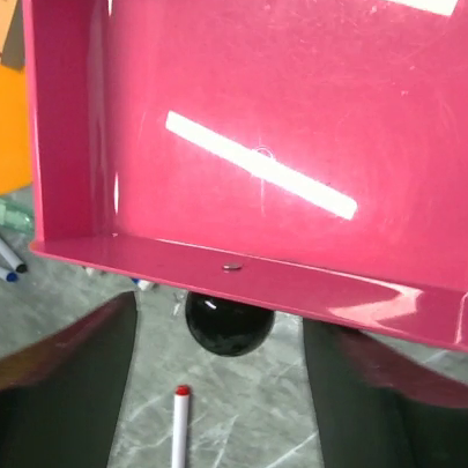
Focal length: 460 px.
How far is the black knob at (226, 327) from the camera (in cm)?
17.4
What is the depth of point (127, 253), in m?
0.176
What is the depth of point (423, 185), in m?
0.134
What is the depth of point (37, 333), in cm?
41.3
